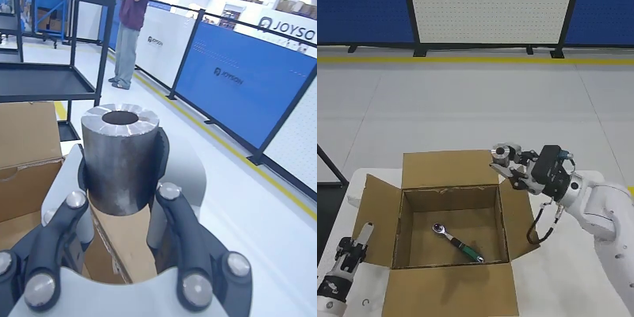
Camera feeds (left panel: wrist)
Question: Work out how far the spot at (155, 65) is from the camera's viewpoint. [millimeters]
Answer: About 3057 mm from the camera.

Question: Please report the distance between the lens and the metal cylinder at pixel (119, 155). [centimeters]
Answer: 9.2 cm, roughly.

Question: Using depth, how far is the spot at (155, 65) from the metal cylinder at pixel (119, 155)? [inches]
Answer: Straight line: 128.4 in.

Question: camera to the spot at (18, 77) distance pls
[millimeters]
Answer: The spot at (18, 77) sits about 697 mm away.

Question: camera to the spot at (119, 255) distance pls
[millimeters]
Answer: About 303 mm from the camera.

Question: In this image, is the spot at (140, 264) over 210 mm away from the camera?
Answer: Yes

